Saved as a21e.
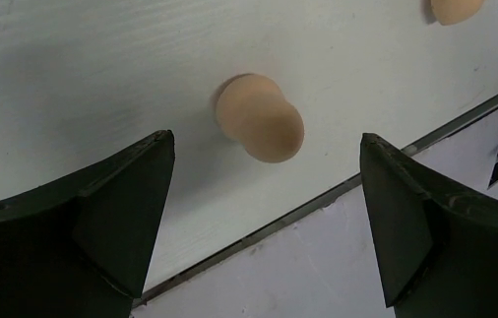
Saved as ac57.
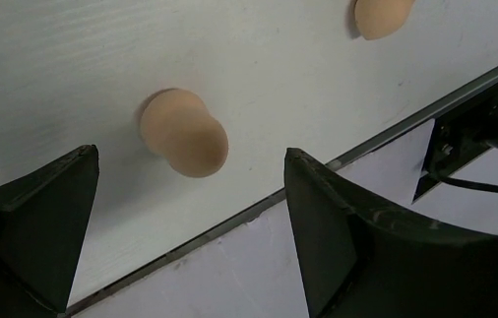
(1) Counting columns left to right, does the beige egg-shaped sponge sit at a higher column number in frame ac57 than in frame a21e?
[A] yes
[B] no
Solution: B
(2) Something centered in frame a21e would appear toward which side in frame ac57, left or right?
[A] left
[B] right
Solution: A
